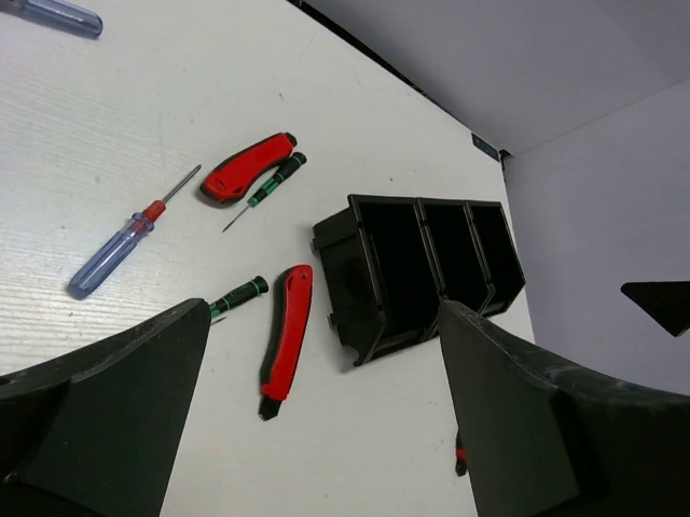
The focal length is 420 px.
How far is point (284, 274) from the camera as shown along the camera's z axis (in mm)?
460

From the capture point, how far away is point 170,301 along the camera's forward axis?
1.221 ft

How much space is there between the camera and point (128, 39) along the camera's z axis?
1.352ft

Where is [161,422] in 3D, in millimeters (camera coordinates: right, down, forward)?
(-47, 43, 113)

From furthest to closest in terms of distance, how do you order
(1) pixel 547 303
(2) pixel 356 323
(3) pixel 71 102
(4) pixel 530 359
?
(1) pixel 547 303 > (2) pixel 356 323 > (3) pixel 71 102 > (4) pixel 530 359

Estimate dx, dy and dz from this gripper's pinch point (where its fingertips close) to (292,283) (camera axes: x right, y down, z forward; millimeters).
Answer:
(-40, 5, 291)

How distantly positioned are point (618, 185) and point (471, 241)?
17.23 inches

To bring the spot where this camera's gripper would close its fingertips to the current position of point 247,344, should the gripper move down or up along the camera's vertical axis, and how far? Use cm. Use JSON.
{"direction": "down", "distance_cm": 6.2}

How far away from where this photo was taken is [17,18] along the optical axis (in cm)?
35.0

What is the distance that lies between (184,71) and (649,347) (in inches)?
33.44

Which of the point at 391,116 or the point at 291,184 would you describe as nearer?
the point at 291,184

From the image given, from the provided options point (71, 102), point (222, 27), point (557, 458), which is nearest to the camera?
point (557, 458)

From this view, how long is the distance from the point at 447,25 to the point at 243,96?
0.395 metres

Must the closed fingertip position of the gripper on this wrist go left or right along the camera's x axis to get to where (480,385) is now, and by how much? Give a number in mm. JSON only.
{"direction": "right", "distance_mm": 42}

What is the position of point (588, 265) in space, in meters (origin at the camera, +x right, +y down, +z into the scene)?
(0.502, 0.006, 0.839)

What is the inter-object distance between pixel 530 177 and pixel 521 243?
156mm

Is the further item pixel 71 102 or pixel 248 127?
pixel 248 127

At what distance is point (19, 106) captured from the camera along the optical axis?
334 millimetres

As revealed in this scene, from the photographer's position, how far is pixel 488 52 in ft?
2.392

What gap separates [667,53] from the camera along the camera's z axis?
28.51 inches

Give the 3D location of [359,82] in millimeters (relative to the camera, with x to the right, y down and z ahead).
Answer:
(35, -281, 657)

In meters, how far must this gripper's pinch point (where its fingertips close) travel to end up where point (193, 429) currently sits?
0.267

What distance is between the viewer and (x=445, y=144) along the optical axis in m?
0.791

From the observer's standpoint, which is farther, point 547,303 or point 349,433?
point 547,303

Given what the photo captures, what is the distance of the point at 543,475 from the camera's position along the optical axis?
0.074 meters

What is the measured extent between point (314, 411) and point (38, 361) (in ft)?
0.826

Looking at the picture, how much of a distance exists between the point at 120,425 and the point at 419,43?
76.9 centimetres
